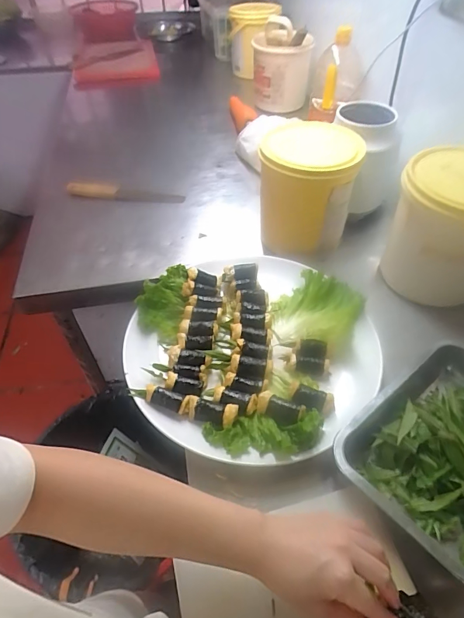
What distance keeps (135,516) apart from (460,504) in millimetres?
332

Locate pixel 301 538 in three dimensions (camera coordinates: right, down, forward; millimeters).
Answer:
(60, 197, 336)

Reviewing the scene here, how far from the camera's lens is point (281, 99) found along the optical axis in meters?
1.115

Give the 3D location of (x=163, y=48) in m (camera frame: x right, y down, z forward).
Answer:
(-0.278, -1.056, 1.583)

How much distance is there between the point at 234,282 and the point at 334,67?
2.020 ft

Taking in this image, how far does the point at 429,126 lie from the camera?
2.953ft

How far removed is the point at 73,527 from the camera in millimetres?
305

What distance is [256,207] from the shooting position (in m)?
0.847

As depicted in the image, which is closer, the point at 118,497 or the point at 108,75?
the point at 118,497

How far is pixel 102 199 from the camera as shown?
884mm

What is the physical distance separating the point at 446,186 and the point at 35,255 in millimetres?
703

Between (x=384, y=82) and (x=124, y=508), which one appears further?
(x=384, y=82)

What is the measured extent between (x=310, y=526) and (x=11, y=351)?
1.535 meters

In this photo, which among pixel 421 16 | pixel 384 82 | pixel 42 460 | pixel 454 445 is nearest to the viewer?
pixel 42 460

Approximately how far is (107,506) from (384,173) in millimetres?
713

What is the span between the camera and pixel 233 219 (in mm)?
835

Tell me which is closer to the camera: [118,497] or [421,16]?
[118,497]

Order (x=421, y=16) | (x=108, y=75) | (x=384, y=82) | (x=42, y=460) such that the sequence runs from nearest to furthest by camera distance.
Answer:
(x=42, y=460) → (x=421, y=16) → (x=384, y=82) → (x=108, y=75)

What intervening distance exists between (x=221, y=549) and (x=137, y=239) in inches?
23.99

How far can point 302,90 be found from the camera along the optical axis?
3.633ft

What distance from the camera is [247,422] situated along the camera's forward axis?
473 mm

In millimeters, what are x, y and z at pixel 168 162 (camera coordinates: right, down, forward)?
(-195, -447, 1192)

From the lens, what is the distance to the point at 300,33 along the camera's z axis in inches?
39.07
